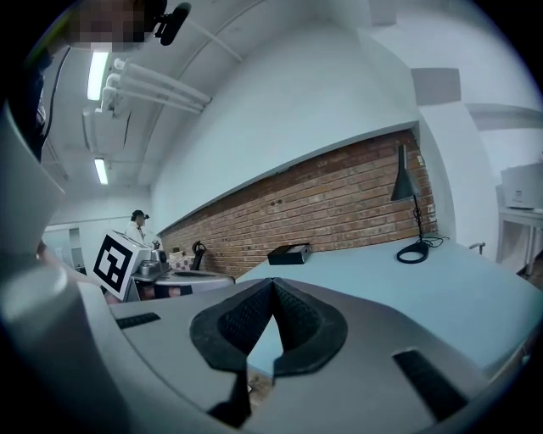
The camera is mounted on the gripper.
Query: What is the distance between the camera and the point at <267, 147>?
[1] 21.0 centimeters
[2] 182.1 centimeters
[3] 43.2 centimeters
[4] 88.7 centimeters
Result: [4] 88.7 centimeters
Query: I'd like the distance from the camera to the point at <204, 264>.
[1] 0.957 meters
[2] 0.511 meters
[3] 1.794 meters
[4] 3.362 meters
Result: [3] 1.794 meters
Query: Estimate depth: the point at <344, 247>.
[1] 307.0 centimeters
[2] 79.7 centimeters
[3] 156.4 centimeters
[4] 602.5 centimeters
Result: [2] 79.7 centimeters
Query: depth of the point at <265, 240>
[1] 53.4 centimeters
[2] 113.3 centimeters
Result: [2] 113.3 centimeters
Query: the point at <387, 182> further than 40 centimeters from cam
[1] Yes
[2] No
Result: [1] Yes
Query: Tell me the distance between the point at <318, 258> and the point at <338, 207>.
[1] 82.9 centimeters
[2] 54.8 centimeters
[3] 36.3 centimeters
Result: [3] 36.3 centimeters
